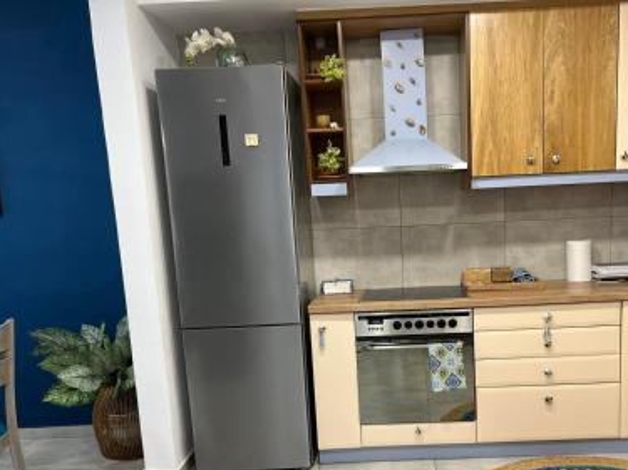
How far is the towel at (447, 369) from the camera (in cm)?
315.2
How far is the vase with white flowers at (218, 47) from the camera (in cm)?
300.8
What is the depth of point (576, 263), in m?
3.445
